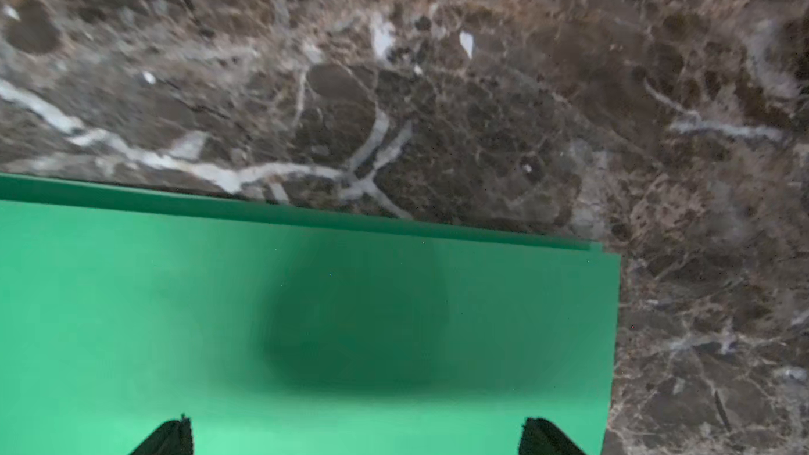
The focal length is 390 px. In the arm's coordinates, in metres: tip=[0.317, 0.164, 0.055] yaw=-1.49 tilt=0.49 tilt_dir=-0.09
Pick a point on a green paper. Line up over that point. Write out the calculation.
Green paper: pixel (9, 331)
Where the gripper would land: (340, 370)
Error right in the image ≈ -0.109 m
Error up in the image ≈ 0.016 m
Image right, in the arm's axes = (cos(yaw), sin(yaw)) = (cos(-1.49), sin(-1.49)) = (0.081, -0.997)
Image up, in the arm's axes = (-sin(yaw), cos(yaw)) = (0.997, 0.081)
Move = error right × image right + error up × image up = -0.109 × (0.081, -0.997) + 0.016 × (0.997, 0.081) = (0.007, 0.110) m
Target = tip + move = (0.317, 0.164) + (0.007, 0.110) = (0.324, 0.274) m
Distance to move = √(0.007² + 0.110²) = 0.110 m
Lined up already (within 0.02 m)? 0.110 ≥ 0.02, so no
